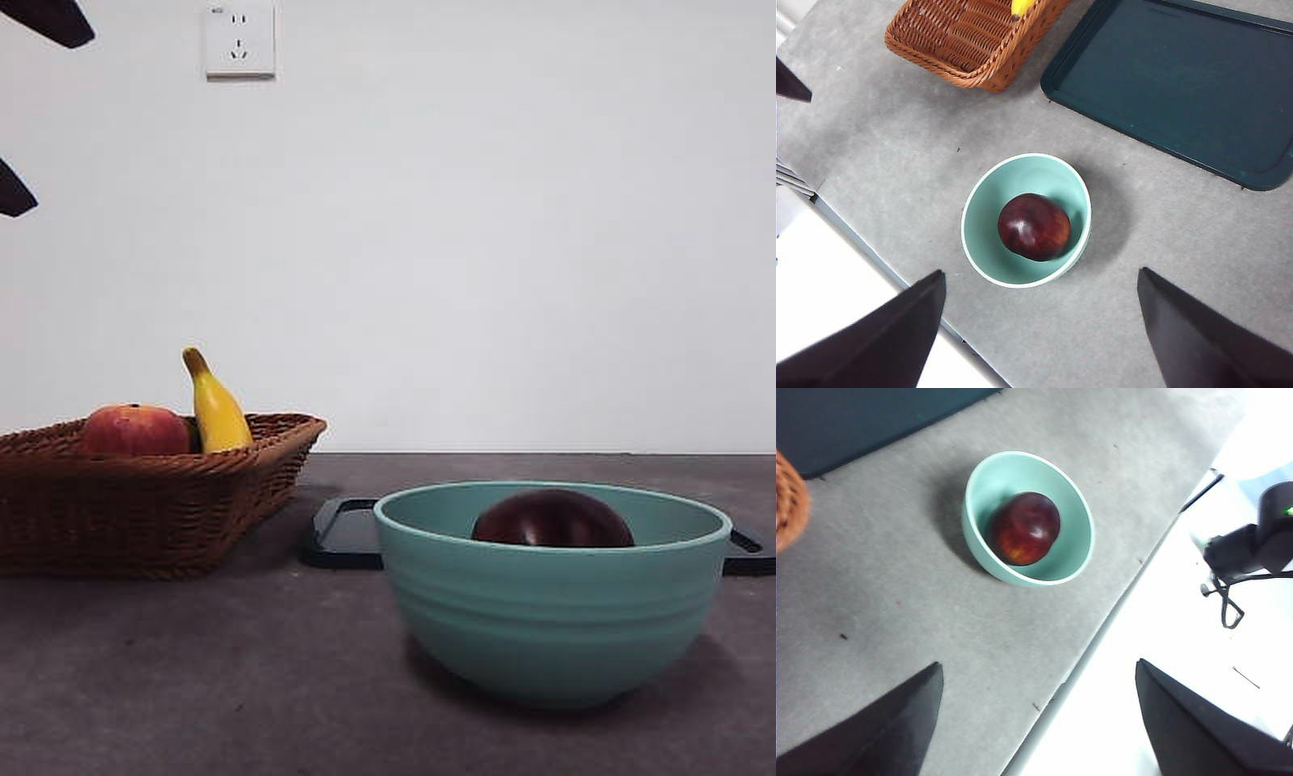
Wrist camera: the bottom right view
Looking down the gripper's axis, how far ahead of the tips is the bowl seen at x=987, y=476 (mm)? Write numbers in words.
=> Two hundred twenty-one millimetres
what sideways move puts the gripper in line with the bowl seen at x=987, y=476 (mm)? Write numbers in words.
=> Left by forty-six millimetres
